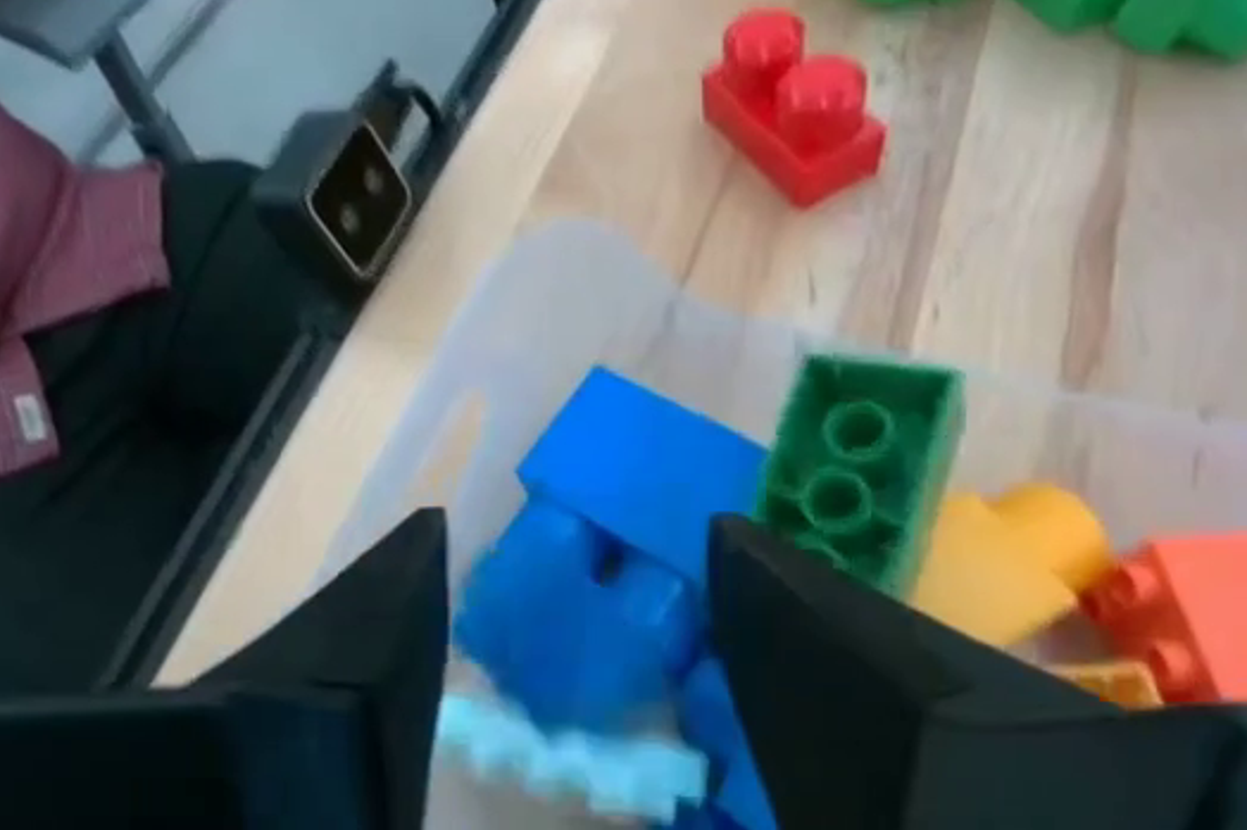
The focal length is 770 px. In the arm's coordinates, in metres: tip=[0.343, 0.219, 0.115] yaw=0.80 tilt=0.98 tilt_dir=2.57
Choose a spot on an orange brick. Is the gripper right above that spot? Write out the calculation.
Orange brick: at (1179, 607)
Spot straight below the gripper: (657, 674)
Error right in the picture ≈ 0.101 m
Error up in the picture ≈ 0.005 m
Picture right, in the arm's axes = (cos(yaw), sin(yaw)) = (cos(0.80), sin(0.80)) = (0.697, 0.717)
Picture up, in the arm's axes = (-sin(yaw), cos(yaw)) = (-0.717, 0.697)
Move = error right × picture right + error up × picture up = 0.101 × (0.697, 0.717) + 0.005 × (-0.717, 0.697) = (0.067, 0.076) m
Goal = tip + move = (0.343, 0.219) + (0.067, 0.076) = (0.410, 0.295) m
Length of the move = √(0.067² + 0.076²) = 0.101 m
Lined up (within 0.02 m)? 0.101 ≥ 0.02, so no
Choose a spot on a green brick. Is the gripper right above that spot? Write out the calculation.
Green brick: at (872, 426)
Spot straight below the gripper: (657, 674)
Error right in the picture ≈ 0.051 m
Error up in the picture ≈ 0.037 m
Picture right, in the arm's axes = (cos(yaw), sin(yaw)) = (cos(0.80), sin(0.80)) = (0.697, 0.717)
Picture up, in the arm's axes = (-sin(yaw), cos(yaw)) = (-0.717, 0.697)
Move = error right × picture right + error up × picture up = 0.051 × (0.697, 0.717) + 0.037 × (-0.717, 0.697) = (0.009, 0.062) m
Goal = tip + move = (0.343, 0.219) + (0.009, 0.062) = (0.352, 0.281) m
Length of the move = √(0.009² + 0.062²) = 0.063 m
Lined up (within 0.02 m)? 0.063 ≥ 0.02, so no
